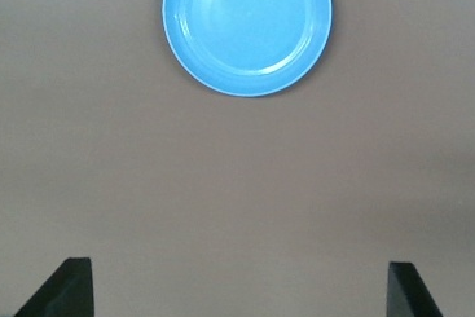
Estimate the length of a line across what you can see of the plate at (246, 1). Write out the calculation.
Real span: about 19.7 cm
Edges: (163, 10), (330, 10)
Apparent span = 330 - 163 = 167 px
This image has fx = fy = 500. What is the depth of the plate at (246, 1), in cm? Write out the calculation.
Distance = focal length * real span / apparent span = 500 * 19.7 / 167 = 59.0 cm
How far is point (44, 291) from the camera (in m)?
0.127
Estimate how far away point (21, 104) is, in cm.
63.5
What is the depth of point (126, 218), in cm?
65.3
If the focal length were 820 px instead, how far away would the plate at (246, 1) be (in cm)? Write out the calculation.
Distance = focal length * real span / apparent span = 820 * 19.7 / 167 = 96.7 cm
